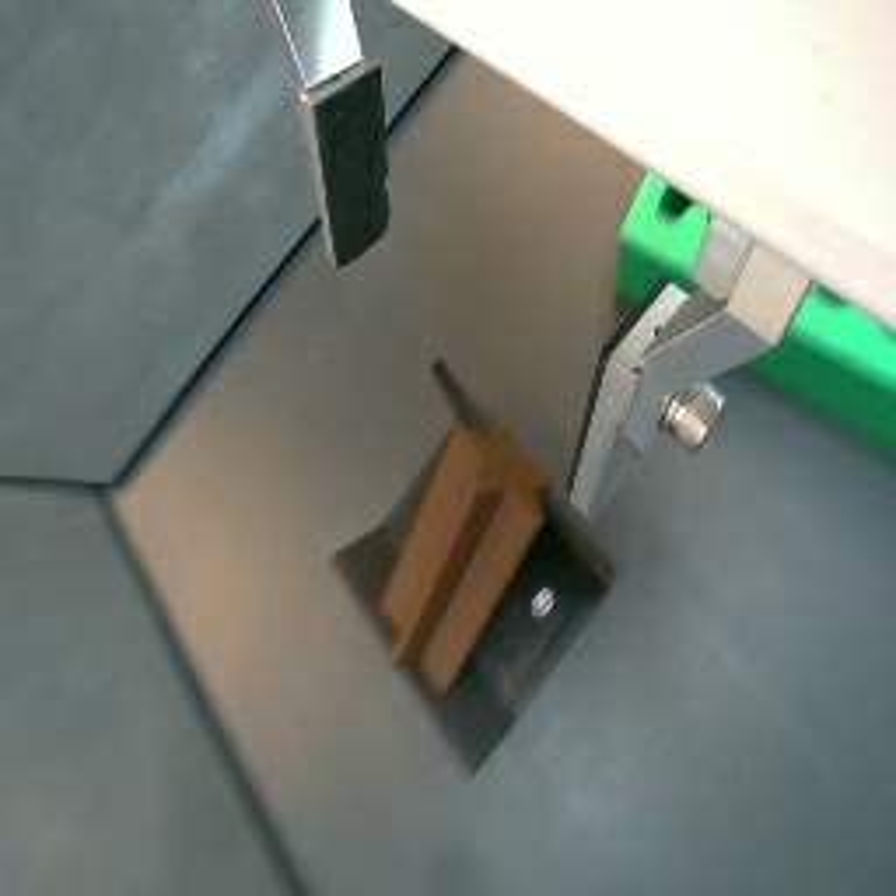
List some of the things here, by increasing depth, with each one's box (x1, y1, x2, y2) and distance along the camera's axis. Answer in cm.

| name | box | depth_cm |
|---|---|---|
| brown cross-shaped block | [382, 424, 553, 693] | 24.5 |
| green plastic block | [620, 175, 896, 452] | 26.7 |

